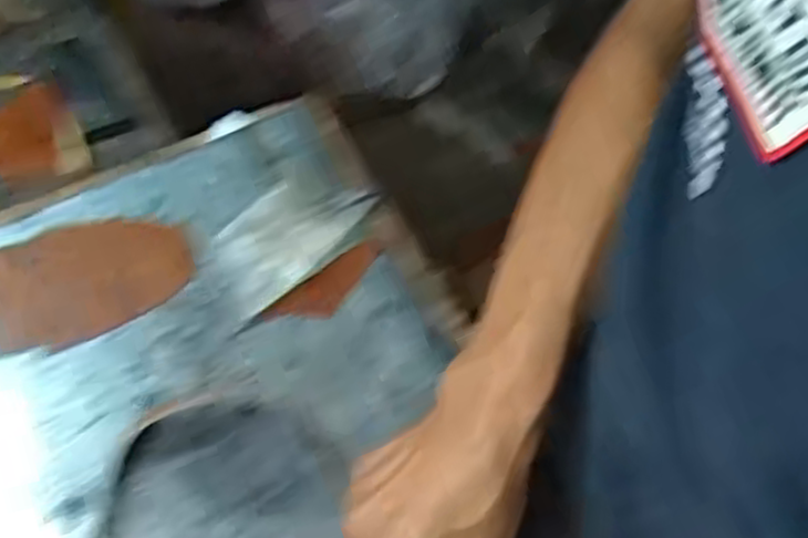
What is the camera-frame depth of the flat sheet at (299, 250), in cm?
60.7
